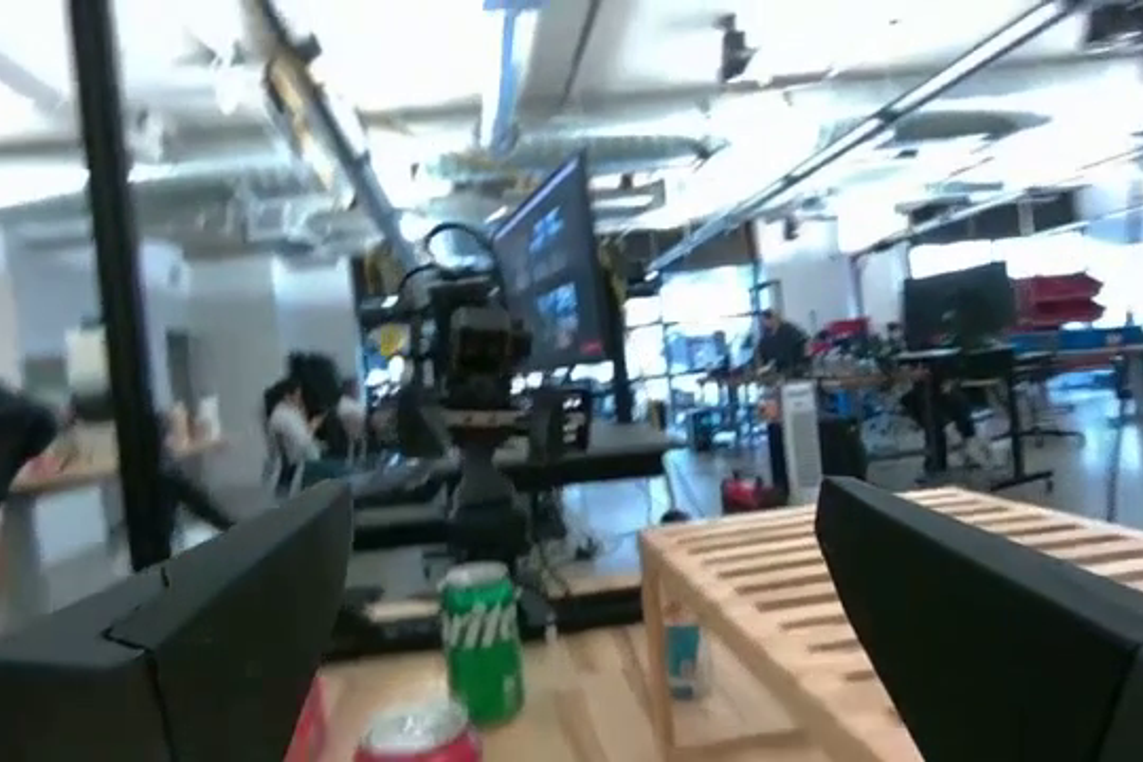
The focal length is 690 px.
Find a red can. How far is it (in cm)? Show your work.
Position in the image: (441, 731)
Edges: (369, 730), (473, 730)
Apparent span = 473 - 369 = 104 px
True span ≈ 5.2 cm
Depth = focal length × true span / apparent span = 690 × 5.2 / 104 = 34.5 cm
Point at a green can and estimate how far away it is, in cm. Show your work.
Position in the image: (479, 621)
Edges: (445, 647), (519, 641)
Apparent span = √((519 - 445)² + (647 - 641)²) = 74 px
True span ≈ 6.2 cm
Depth = focal length × true span / apparent span = 690 × 6.2 / 74 = 57.8 cm
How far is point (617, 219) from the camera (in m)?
5.532
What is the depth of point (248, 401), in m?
5.009
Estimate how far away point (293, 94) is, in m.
3.757
